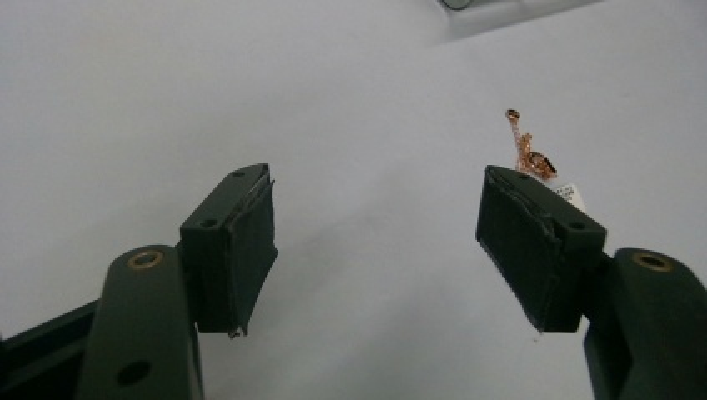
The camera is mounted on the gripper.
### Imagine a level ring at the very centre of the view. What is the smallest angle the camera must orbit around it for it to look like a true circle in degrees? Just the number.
29

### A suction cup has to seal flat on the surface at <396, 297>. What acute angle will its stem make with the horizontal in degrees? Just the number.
90

